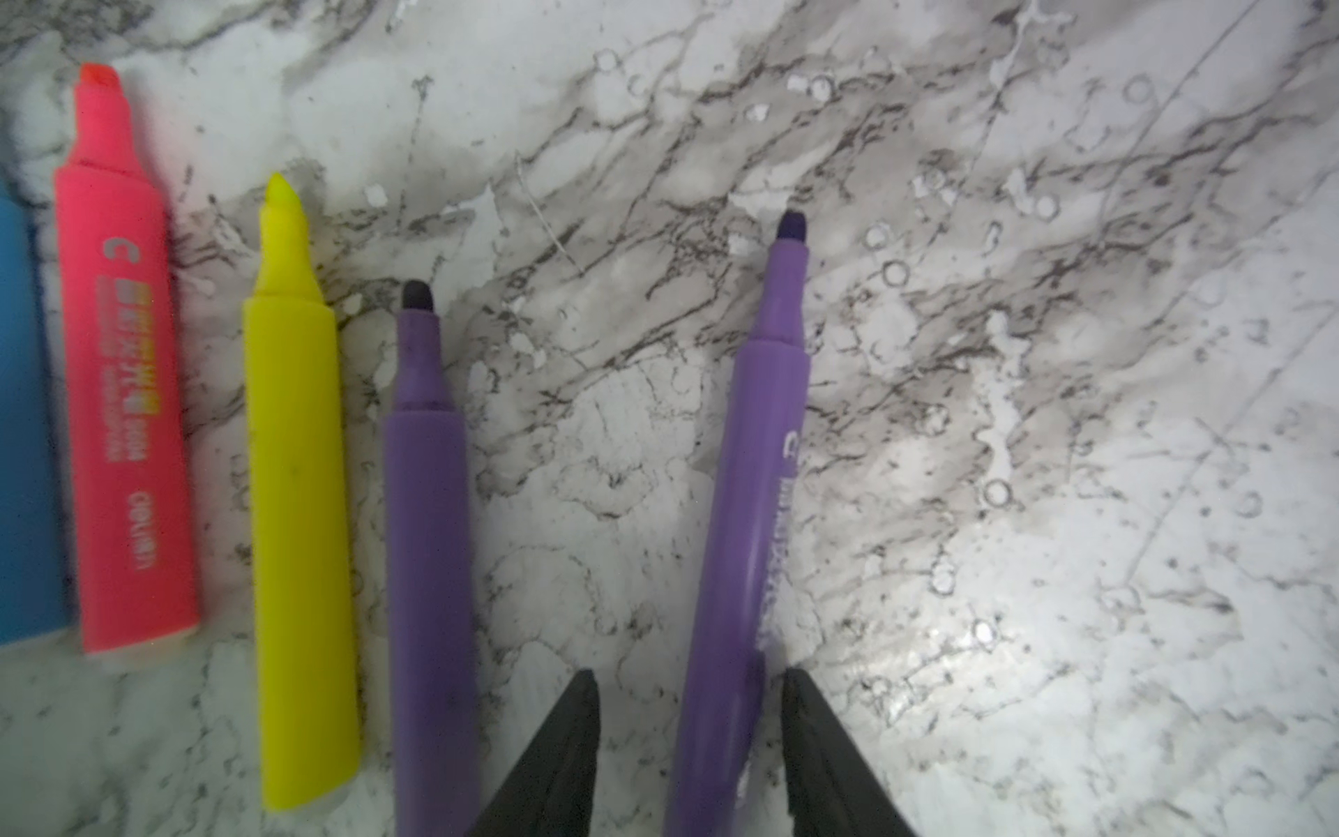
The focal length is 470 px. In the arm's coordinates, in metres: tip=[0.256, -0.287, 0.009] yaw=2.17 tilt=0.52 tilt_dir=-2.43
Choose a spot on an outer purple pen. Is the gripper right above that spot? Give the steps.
Outer purple pen: pixel (755, 506)
Where the gripper would land: (685, 690)
Offset right in the picture ~ 0.014 m
Offset up in the picture ~ 0.036 m
Picture right, in the arm's axes = (cos(yaw), sin(yaw)) = (cos(2.17), sin(2.17)) = (-0.564, 0.826)
Picture up, in the arm's axes = (-sin(yaw), cos(yaw)) = (-0.826, -0.564)
Move = offset right * picture right + offset up * picture up = 0.014 * (-0.564, 0.826) + 0.036 * (-0.826, -0.564) = (-0.038, -0.009) m
Target = tip + move = (0.256, -0.287) + (-0.038, -0.009) = (0.218, -0.296) m
Distance to move = sqrt((-0.038)**2 + (-0.009)**2) = 0.039 m
Lined up (within 0.02 m)? 0.039 >= 0.02, so no
